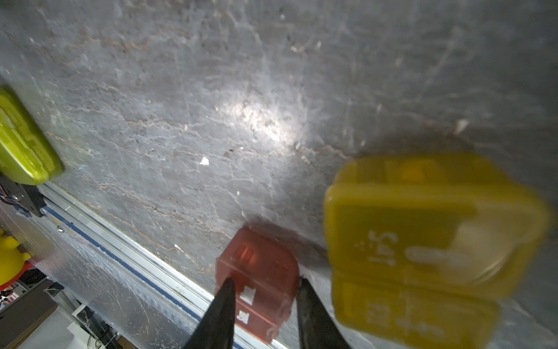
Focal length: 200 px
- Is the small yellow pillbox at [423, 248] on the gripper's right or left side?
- Right
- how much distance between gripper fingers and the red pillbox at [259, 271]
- 0.9 centimeters
